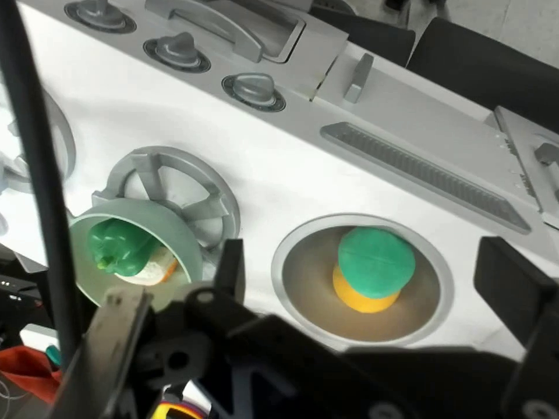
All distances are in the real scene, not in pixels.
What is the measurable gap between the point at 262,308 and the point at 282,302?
0.098 ft

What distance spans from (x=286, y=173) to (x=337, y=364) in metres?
0.28

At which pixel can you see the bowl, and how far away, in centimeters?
(180, 234), 34.1 centimeters

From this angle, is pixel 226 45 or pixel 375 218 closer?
pixel 375 218

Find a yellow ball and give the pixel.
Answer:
(364, 304)

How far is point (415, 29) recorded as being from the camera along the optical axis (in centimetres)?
108.5

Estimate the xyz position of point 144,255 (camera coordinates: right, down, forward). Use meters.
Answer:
(-0.108, 0.037, 0.342)

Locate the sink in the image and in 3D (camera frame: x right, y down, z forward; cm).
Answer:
(309, 290), at (3.0, 8.1, 42.7)

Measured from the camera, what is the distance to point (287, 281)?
418 millimetres

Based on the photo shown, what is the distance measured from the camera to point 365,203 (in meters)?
0.35

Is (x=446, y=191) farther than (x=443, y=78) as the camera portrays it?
No

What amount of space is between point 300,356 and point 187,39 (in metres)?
0.35

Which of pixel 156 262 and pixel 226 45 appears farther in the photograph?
pixel 226 45

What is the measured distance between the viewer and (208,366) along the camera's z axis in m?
0.12

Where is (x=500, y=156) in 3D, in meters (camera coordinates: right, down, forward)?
(0.252, -0.061, 0.484)

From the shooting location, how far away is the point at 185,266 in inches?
13.01

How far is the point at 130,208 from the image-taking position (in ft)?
1.10

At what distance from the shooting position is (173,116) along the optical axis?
1.154ft

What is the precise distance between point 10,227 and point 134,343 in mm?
476

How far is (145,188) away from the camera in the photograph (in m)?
0.37
